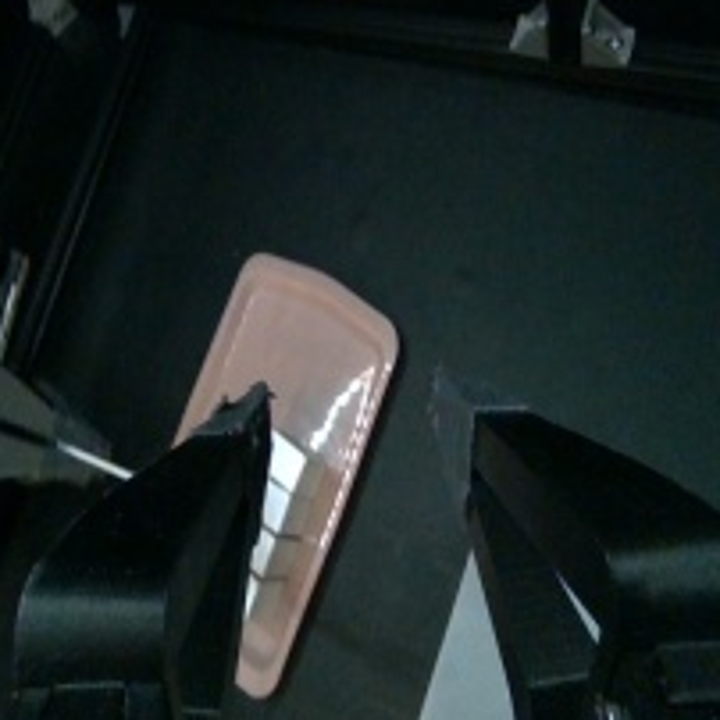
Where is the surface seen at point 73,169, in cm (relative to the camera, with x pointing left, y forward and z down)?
(32.1, 60.0, -16.0)

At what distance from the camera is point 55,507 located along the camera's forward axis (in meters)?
0.52

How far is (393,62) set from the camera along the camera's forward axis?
47.1 cm

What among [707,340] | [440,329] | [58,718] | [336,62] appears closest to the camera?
[58,718]

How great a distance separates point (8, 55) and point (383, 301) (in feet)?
1.76

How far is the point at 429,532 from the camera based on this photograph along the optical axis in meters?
0.38

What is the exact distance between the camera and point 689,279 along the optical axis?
34.9 centimetres

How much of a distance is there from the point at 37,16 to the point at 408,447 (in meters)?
0.62

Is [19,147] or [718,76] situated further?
[19,147]

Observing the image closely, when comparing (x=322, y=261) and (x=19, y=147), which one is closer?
(x=322, y=261)

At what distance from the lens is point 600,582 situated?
0.08 m

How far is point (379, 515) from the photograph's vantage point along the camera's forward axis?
0.39m

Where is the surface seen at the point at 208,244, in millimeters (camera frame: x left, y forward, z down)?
(141, 510, -81)

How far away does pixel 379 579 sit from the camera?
1.262ft

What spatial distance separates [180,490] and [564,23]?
39.6 cm

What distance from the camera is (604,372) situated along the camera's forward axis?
14.06 inches

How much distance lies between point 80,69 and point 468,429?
68.3cm

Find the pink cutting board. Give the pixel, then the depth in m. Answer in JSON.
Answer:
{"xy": [297, 340], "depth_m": 0.446}
